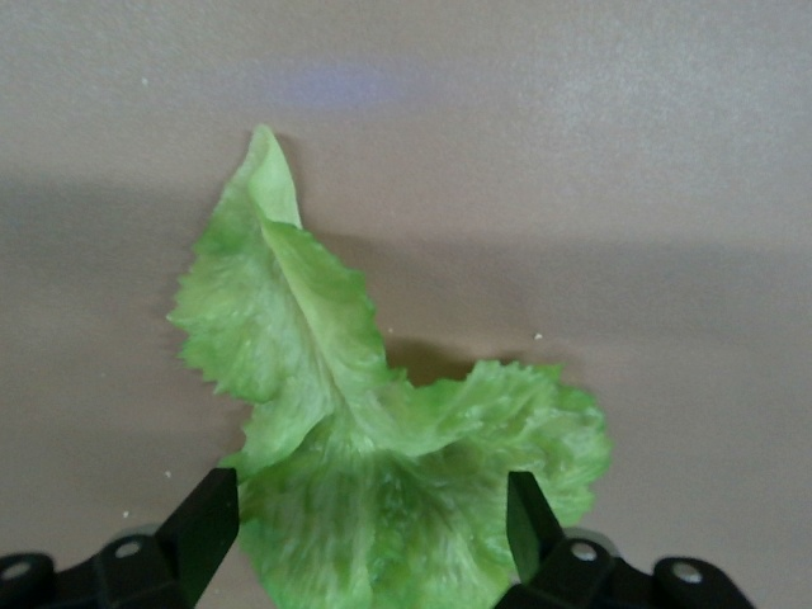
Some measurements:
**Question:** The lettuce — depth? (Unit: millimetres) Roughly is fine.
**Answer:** Approx. 148mm.

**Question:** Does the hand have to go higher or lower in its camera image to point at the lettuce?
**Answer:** Up.

